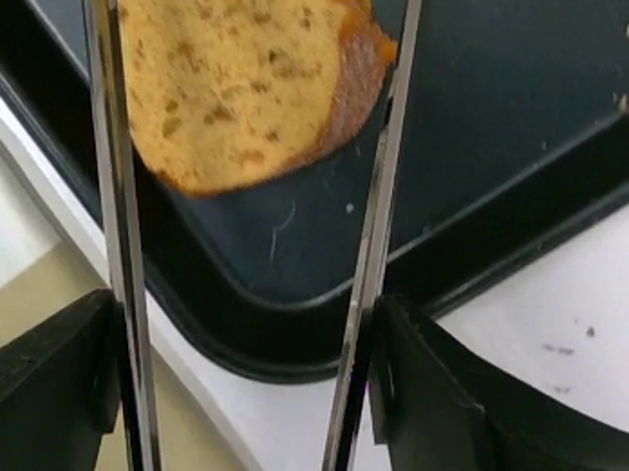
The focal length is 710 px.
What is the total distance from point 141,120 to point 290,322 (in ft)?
0.261

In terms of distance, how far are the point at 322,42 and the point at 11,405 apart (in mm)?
123

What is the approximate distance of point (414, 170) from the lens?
21.7 cm

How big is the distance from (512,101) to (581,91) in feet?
0.066

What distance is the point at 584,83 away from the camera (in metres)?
0.211

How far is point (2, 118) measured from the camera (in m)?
0.207

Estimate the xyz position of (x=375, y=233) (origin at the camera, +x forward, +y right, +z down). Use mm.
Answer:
(218, 18, -1)

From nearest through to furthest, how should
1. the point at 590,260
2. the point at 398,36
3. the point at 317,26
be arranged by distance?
the point at 317,26
the point at 398,36
the point at 590,260

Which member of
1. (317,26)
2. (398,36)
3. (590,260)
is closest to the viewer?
(317,26)

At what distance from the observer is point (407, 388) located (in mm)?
117

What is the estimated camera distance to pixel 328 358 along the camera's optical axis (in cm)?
21.4

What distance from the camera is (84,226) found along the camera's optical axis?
0.712 feet

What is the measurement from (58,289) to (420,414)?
0.143 metres

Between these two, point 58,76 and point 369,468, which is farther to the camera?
point 369,468

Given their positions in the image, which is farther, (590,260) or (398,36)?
(590,260)

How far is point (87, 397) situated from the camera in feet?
0.411

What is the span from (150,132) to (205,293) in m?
0.054

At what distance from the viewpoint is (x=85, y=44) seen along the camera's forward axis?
20.3 centimetres

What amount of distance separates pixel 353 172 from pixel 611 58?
0.082m

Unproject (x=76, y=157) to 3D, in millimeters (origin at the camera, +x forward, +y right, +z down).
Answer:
(193, -66, -22)

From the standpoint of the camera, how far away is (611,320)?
23.2 centimetres

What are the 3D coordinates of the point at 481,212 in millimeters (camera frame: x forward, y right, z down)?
(219, 51, -7)

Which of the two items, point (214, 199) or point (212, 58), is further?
point (214, 199)
